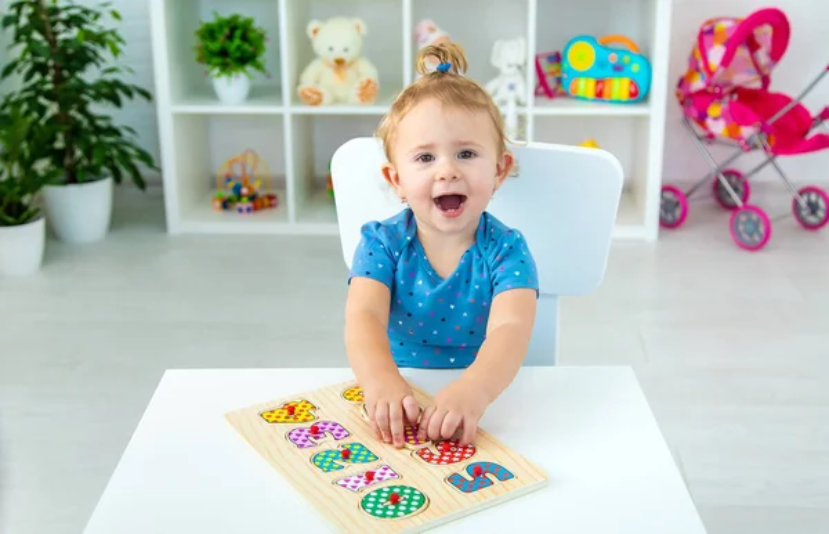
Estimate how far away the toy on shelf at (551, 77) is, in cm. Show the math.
Edge pixels: (546, 52), (551, 98)
Actual size ≈ 16.0 cm
Apparent size = √((551 − 546)² + (98 − 52)²) = 46 px
Focal length ≈ 1010 px
Distance from the camera = focal length × actual size / apparent size = 1010 × 16.0 / 46 = 351.3 cm
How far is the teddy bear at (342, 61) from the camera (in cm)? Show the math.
Edge pixels: (338, 16), (337, 104)
Actual size ≈ 28.5 cm
Apparent size = √((338 − 337)² + (104 − 16)²) = 88 px
Distance from the camera = focal length × actual size / apparent size = 1010 × 28.5 / 88 = 327.1 cm
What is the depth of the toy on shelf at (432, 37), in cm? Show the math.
Edge pixels: (417, 22), (435, 66)
Actual size ≈ 15.7 cm
Apparent size = √((435 − 417)² + (66 − 22)²) = 48 px
Distance from the camera = focal length × actual size / apparent size = 1010 × 15.7 / 48 = 330.4 cm
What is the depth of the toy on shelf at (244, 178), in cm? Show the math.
Edge pixels: (211, 199), (278, 199)
Actual size ≈ 23.5 cm
Apparent size = 278 − 211 = 67 px
Distance from the camera = focal length × actual size / apparent size = 1010 × 23.5 / 67 = 354.3 cm
